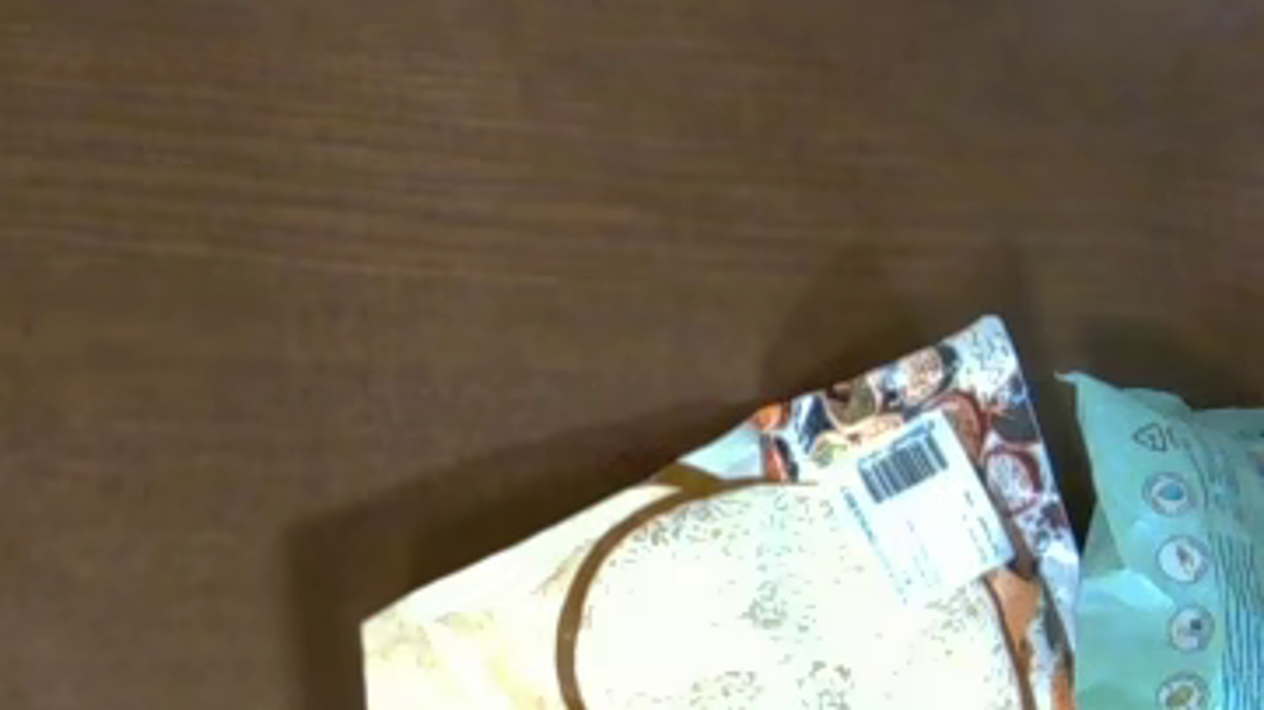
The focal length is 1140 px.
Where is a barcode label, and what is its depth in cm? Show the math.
Position in the image: (894, 470)
Edges: (864, 484), (940, 446)
Size in pixels = √((940 - 864)² + (484 - 446)²) = 85 px
Actual size ≈ 2.4 cm
Depth = focal length · actual size / size in pixels = 1140 · 2.4 / 85 = 32.2 cm
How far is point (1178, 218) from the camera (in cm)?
35.8
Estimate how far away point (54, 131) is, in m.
0.307
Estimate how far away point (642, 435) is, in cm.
33.5
